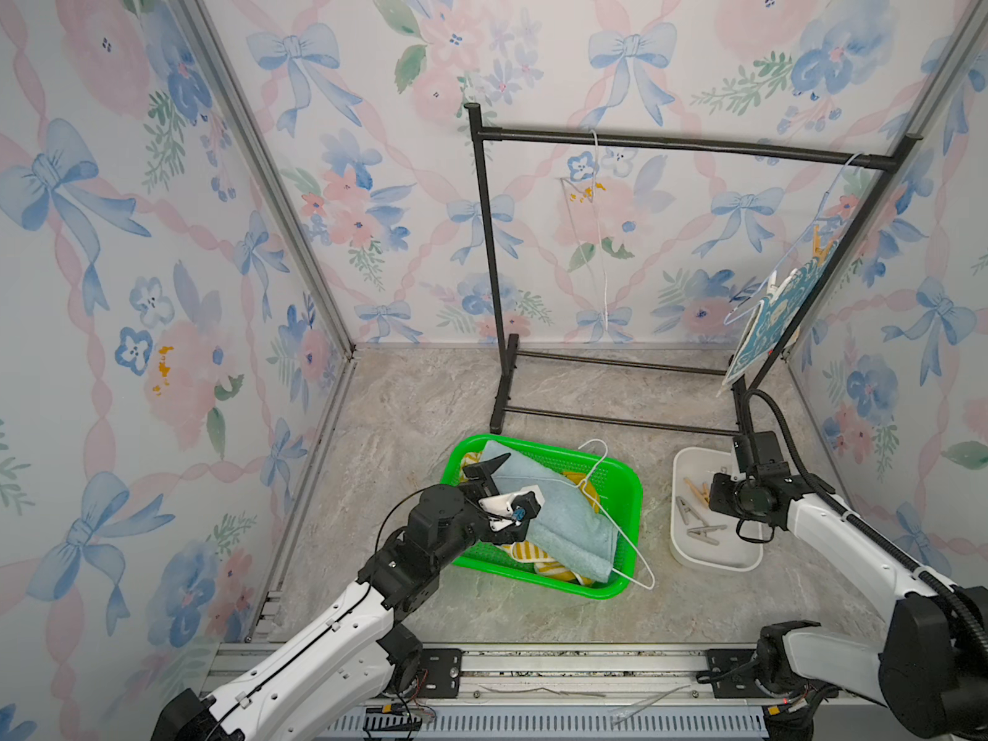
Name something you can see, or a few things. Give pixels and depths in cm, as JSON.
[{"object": "teal patterned towel", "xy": [771, 316], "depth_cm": 84.0}, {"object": "black clothes rack", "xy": [743, 430], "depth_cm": 105.5}]
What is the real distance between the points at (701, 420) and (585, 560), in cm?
49.4
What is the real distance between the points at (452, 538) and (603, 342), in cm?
79.4
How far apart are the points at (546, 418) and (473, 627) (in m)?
0.467
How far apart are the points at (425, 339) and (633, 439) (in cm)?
62.7
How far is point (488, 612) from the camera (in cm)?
82.2
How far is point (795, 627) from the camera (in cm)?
66.8
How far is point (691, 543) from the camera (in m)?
0.901
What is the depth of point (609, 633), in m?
0.801
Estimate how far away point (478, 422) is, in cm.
108.4
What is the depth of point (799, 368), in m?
1.223
